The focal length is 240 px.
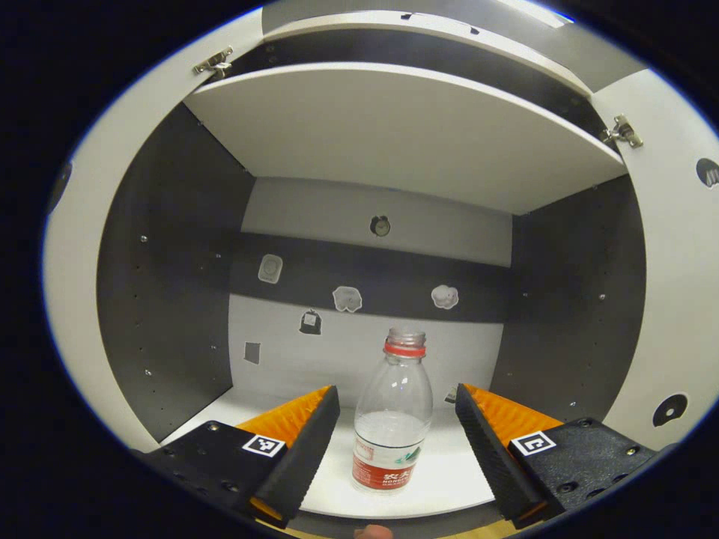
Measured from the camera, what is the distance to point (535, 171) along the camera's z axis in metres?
0.215

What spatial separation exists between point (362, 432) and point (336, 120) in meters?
0.336

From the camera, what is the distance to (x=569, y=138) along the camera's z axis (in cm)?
13.1

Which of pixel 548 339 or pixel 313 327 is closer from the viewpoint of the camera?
pixel 548 339

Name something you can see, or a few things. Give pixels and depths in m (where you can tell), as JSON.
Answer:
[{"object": "cabinet", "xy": [168, 299]}, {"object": "bottle", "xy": [393, 419], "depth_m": 0.148}]

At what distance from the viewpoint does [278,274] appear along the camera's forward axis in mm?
375

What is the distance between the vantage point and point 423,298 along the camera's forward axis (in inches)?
14.85

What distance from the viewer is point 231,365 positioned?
0.366m

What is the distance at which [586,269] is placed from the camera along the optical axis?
0.649ft

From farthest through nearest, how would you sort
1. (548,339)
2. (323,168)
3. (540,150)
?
(323,168) > (548,339) > (540,150)

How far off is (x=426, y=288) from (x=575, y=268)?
23.6 cm

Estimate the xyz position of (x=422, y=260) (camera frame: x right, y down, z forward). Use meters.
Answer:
(0.101, -0.018, 0.380)

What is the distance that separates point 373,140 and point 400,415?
12.26 inches

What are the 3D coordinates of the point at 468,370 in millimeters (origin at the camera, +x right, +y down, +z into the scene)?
(192, 213, 368)

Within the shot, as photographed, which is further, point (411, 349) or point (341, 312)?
point (341, 312)

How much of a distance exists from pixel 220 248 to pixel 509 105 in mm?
410

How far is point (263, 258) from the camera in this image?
37.6 cm

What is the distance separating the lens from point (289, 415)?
10.2 centimetres
